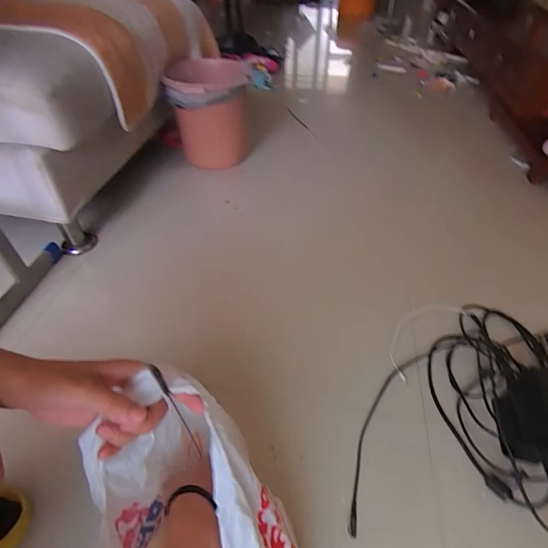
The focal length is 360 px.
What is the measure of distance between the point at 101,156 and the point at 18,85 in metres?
0.27

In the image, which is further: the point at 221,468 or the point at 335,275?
the point at 335,275

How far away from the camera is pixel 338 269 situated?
125.3 centimetres

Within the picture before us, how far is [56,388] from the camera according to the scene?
272 mm

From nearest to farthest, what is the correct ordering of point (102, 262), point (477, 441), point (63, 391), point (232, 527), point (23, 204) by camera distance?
point (63, 391) < point (232, 527) < point (477, 441) < point (23, 204) < point (102, 262)

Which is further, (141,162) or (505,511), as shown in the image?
(141,162)

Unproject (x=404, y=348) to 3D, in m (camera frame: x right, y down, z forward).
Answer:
(0.267, 0.152, 0.739)

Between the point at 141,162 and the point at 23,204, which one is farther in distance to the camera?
the point at 141,162

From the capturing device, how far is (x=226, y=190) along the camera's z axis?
129.0 centimetres

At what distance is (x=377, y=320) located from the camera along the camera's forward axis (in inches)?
30.84

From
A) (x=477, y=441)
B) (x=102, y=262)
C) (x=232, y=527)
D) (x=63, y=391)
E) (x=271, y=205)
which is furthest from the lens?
(x=271, y=205)

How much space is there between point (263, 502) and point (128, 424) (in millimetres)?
189

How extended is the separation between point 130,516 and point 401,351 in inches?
21.53

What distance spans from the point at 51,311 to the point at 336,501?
2.681 feet

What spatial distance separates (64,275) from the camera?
0.97 meters

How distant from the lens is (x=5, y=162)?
0.78 metres

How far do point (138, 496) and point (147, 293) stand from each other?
0.72 meters

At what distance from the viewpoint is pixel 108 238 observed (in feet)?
3.45

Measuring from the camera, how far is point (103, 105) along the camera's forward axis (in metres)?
0.89

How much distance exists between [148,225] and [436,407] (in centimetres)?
96.4

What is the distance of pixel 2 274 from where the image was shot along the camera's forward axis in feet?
2.60

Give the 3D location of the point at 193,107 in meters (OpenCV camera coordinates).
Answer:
(-0.259, -0.533, 1.154)

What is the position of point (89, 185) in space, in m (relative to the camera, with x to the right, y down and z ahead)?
(-0.488, -0.235, 0.956)
